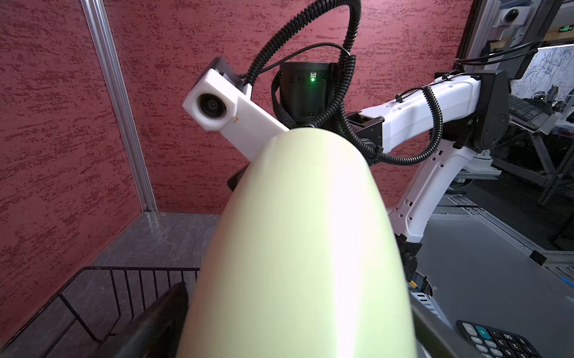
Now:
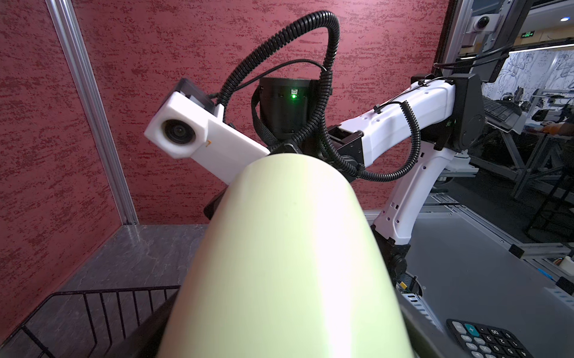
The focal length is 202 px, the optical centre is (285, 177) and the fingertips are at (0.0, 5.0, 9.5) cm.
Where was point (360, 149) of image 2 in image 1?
[380, 134]
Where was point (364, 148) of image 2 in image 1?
[384, 134]
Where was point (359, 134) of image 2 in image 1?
[379, 119]
